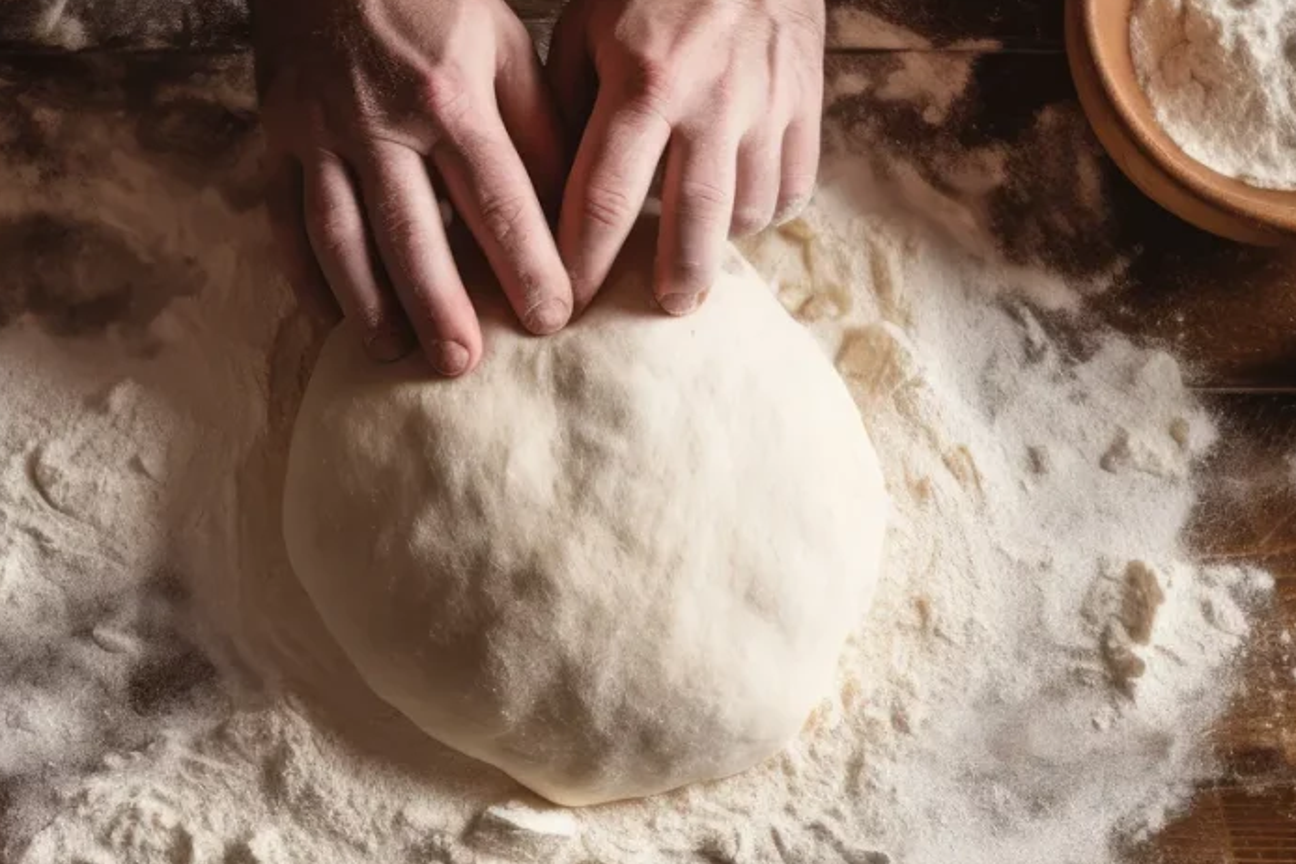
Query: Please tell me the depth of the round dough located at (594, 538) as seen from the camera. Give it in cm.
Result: It's about 71.4 cm away.
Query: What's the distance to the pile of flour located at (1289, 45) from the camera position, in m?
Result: That's 0.804 m.
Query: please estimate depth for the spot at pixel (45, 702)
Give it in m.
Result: It's about 0.777 m away.
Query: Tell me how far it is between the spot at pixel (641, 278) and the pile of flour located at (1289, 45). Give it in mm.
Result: I'd say 283 mm.
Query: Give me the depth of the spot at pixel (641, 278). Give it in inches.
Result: Depth: 29.1 in.
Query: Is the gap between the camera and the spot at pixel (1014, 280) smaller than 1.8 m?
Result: Yes.
